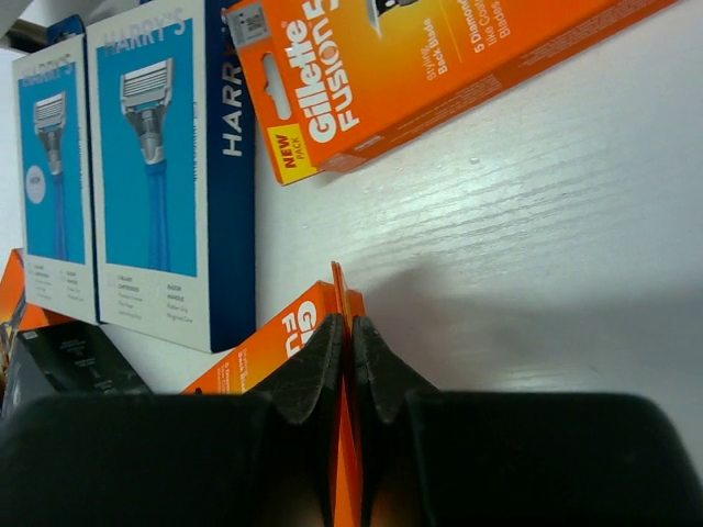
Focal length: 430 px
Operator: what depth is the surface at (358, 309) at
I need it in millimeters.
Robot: 169 millimeters.
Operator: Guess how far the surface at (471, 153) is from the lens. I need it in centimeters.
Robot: 18.1 centimeters.
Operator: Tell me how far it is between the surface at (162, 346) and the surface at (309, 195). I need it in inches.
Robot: 6.7 inches.
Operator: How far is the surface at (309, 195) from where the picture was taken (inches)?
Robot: 9.0 inches.
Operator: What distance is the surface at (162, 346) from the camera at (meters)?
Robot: 0.312 meters.
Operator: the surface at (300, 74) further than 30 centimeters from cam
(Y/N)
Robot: N.
